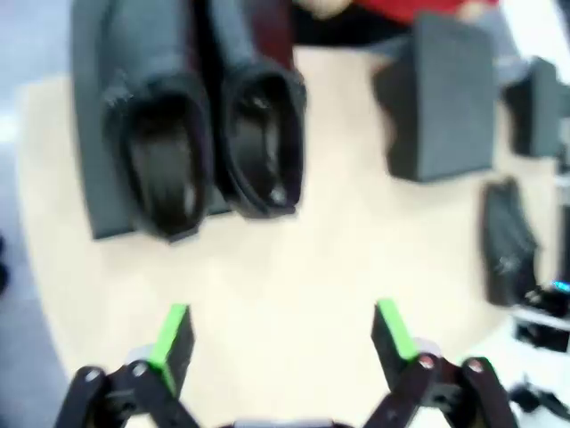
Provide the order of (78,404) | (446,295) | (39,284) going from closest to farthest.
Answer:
1. (78,404)
2. (39,284)
3. (446,295)

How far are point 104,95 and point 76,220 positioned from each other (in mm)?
148

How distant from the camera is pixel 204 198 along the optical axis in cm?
21.7

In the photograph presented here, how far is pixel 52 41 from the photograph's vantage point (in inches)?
35.85

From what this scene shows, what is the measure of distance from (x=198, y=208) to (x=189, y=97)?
7.5 centimetres

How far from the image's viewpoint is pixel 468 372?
84mm

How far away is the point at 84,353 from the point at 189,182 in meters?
0.27

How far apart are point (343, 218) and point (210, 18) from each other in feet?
1.00

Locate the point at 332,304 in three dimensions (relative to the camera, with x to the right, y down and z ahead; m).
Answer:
(0.067, 0.119, 0.437)

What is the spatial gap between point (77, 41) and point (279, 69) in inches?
7.57

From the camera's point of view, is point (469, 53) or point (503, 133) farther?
point (503, 133)

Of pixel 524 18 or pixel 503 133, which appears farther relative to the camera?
pixel 524 18

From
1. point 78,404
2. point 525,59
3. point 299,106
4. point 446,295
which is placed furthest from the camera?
point 525,59

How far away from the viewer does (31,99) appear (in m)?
0.28

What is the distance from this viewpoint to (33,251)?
0.947 feet

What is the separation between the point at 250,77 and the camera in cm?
20.7

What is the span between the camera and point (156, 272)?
0.35m

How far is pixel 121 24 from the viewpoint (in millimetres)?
211

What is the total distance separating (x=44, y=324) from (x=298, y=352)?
1206 millimetres

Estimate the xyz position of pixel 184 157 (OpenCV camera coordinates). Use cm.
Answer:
(-6.7, -4.1, 20.8)

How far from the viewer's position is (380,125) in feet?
1.51

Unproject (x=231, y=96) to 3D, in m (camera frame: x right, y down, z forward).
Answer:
(-0.036, -0.083, 0.207)
